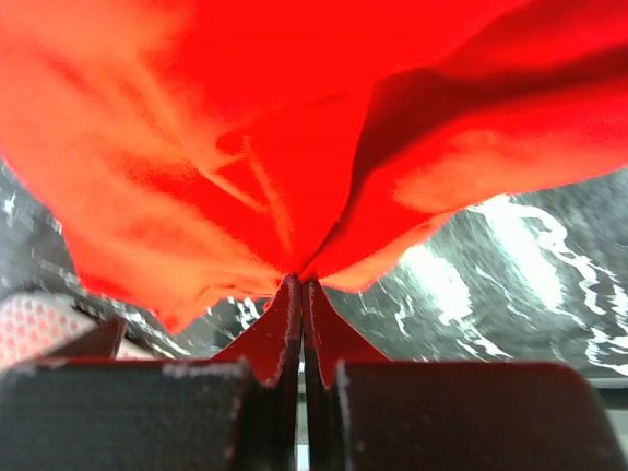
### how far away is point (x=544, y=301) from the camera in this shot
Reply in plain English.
Somewhere near 0.205 m.

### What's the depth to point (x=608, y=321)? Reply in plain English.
About 0.203 m from the camera.

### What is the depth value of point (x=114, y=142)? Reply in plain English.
Close to 0.160 m.

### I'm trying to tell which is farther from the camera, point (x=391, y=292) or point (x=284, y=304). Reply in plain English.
That would be point (x=391, y=292).

